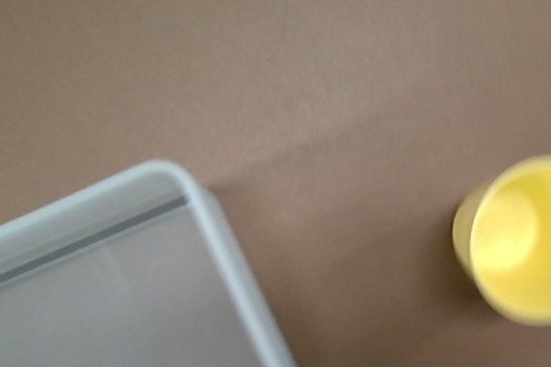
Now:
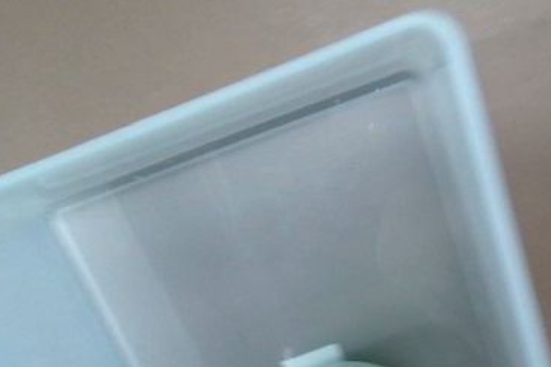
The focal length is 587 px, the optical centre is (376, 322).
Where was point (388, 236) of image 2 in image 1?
[199, 335]
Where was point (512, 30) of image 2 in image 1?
[284, 154]
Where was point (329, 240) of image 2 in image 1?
[145, 344]
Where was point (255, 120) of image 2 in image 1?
[61, 243]
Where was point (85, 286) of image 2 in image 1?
out of view
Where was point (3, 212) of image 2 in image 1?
out of view
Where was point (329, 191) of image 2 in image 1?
[139, 300]
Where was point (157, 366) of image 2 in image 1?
out of view
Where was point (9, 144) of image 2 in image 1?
out of view
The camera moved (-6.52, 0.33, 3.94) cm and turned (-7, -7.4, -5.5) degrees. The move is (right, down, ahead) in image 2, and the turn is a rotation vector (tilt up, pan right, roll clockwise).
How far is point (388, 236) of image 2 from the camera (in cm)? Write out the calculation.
Match in image 1: (199, 335)
Lens distortion: small
With the camera's turn undone = (199, 335) rotated by (7, 7.4, 5.5) degrees = (281, 251)
Disparity in x = 281 - 388 = -107 px
Pixels from centre = 281 - 376 = -95 px
Depth = (focal length * move right - pixels from centre * move ahead) / disparity = (587 * (-6.52) - (-95) * 3.94) / (-107) = (-3827.24 - (-374.3)) / (-107) = -3452.94 / (-107) = 32.3 cm
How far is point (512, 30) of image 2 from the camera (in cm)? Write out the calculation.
Match in image 1: (284, 154)
Lens distortion: small
With the camera's turn undone = (284, 154) rotated by (7, 7.4, 5.5) degrees = (379, 71)
Disparity in x = 379 - 512 = -133 px
Pixels from centre = 379 - 376 = 3 px
Depth = (focal length * move right - pixels from centre * move ahead) / disparity = (587 * (-6.52) - 3 * 3.94) / (-133) = (-3827.24 - 11.82) / (-133) = -3839.06 / (-133) = 28.9 cm
